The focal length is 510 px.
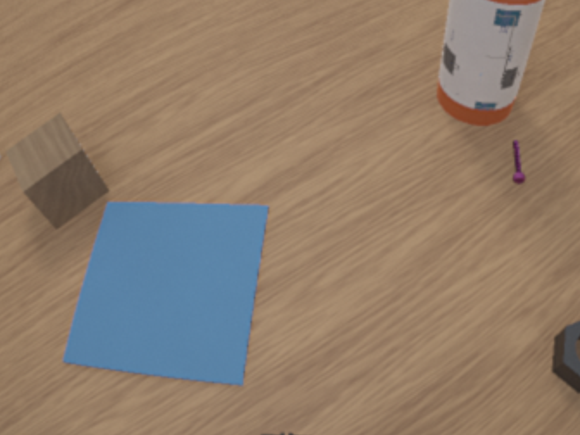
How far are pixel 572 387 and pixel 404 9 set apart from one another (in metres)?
0.301

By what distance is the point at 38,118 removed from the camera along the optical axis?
0.360 meters

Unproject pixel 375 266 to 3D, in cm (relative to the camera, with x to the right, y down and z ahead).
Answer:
(4.4, 2.6, 26.3)

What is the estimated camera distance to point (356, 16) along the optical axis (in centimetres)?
37.7

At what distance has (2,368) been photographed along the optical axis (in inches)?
10.05

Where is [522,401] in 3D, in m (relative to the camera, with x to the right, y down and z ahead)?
(0.110, 0.087, 0.215)

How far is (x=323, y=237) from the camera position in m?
0.276

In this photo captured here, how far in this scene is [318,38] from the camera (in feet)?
1.199

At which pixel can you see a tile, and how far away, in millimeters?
(170, 290), 267 millimeters

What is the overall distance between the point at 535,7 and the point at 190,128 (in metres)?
0.222

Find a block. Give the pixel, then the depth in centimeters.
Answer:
(56, 171), 27.3 centimeters

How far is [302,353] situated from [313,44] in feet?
0.748

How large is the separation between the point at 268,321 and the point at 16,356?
0.490 feet

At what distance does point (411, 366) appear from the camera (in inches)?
9.15

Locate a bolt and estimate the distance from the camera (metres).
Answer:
[518,173], 0.275 metres

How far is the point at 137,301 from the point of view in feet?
0.872

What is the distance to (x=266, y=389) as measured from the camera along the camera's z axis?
23.5 centimetres
